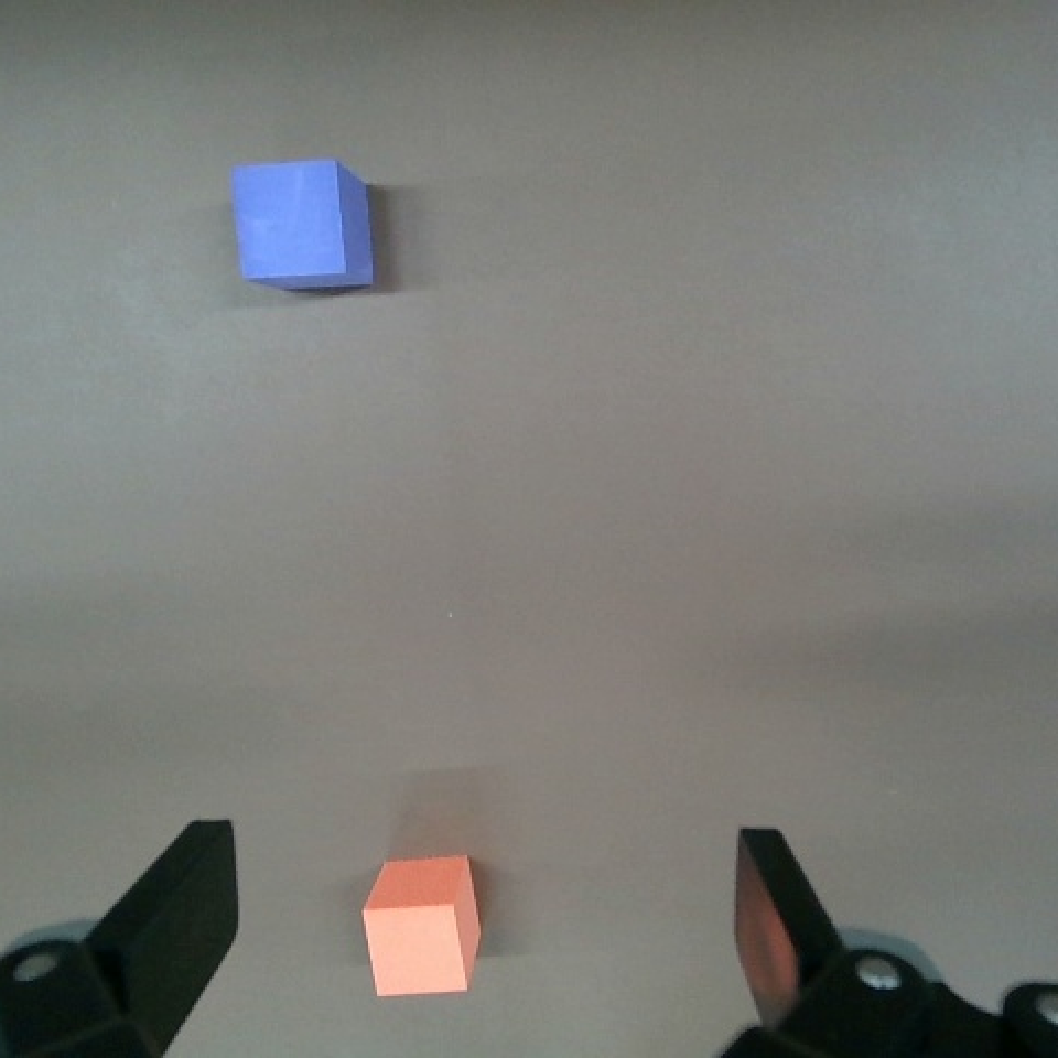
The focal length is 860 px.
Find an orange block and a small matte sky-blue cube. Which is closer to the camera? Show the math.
Orange block: at (419, 913), depth ≈ 54.4 cm
Small matte sky-blue cube: at (303, 210), depth ≈ 46.6 cm
Comparison: 46.6 < 54.4
Answer: small matte sky-blue cube
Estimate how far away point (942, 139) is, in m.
0.496
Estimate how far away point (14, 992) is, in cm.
10.0
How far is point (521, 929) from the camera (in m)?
0.607
